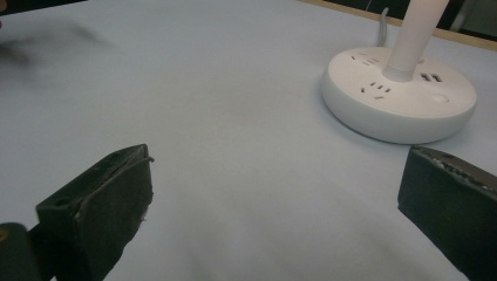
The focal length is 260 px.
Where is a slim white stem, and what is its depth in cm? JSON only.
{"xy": [413, 38], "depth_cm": 18.4}
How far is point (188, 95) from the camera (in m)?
0.25
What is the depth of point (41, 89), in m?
0.26
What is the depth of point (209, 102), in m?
0.24
